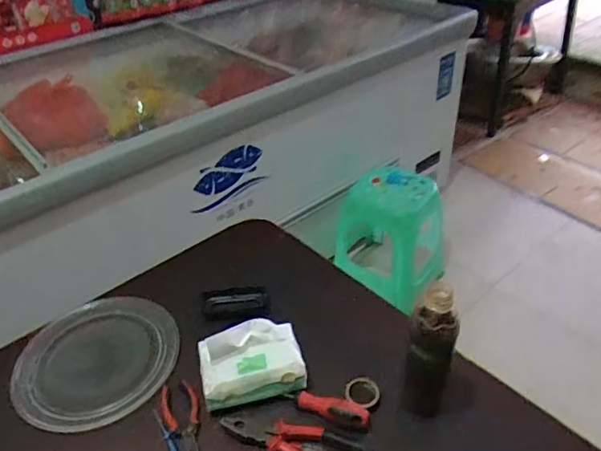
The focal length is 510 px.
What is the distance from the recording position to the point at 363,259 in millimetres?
2011

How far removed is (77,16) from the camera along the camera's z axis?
2.031 meters

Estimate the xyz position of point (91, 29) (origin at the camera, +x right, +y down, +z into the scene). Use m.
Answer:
(-0.866, -0.814, 2.107)

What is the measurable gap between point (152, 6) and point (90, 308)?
177.9 cm

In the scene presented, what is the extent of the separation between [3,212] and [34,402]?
66.7 cm

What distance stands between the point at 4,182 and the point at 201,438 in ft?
4.812

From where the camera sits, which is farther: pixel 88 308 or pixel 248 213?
pixel 248 213

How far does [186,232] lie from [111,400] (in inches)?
31.43

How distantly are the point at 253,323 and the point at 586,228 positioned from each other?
197.7cm

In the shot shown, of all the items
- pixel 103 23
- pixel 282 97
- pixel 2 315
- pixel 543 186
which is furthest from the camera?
pixel 543 186

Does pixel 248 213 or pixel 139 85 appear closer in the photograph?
pixel 248 213

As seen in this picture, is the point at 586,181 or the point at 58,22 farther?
the point at 586,181

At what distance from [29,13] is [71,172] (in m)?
1.028

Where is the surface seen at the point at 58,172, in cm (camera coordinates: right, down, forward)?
(-59.2, -12.8, 124.0)

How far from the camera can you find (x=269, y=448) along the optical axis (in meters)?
0.646

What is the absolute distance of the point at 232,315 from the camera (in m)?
0.834

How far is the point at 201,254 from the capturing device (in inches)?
39.15

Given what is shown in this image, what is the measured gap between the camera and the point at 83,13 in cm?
204.4

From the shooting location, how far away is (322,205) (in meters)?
1.745

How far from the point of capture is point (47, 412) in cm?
72.1

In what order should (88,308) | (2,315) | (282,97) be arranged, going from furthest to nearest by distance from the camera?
(282,97) → (2,315) → (88,308)

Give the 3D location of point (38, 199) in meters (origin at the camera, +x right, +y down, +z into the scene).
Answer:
(-0.648, -0.065, 1.257)

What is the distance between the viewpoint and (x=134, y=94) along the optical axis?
1.964 m
